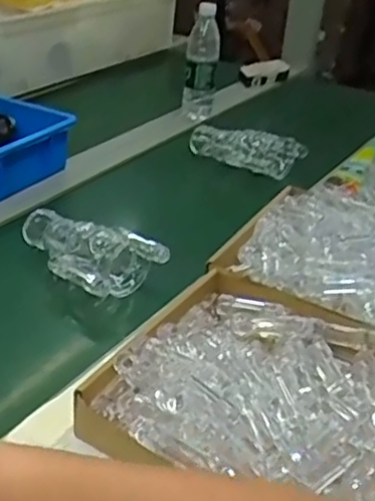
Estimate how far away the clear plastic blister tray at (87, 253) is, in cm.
87.0
